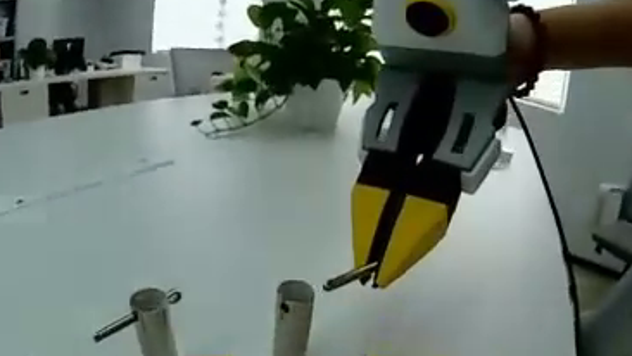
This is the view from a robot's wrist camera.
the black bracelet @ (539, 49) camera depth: 0.208 m.
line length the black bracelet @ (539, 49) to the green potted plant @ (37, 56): 3.537 m.
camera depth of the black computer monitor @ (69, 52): 2.972 m.
